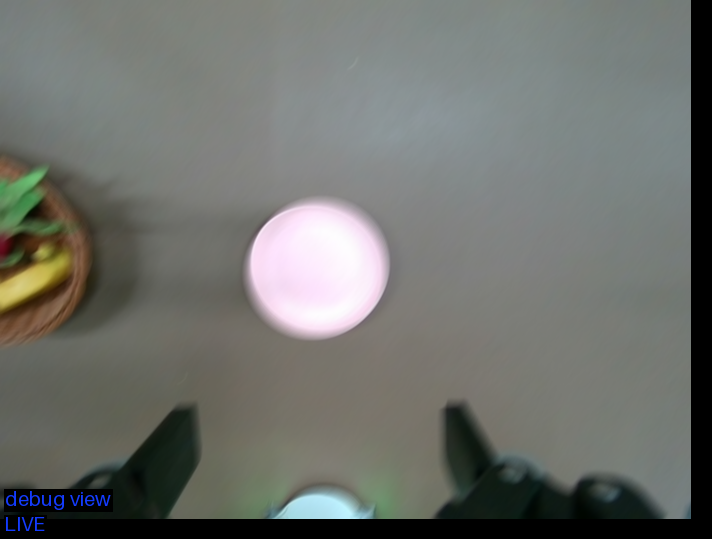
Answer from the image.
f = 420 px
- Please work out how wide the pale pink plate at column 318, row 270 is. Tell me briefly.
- 19.9 centimetres, roughly.
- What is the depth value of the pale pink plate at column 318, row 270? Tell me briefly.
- Roughly 61.3 centimetres.
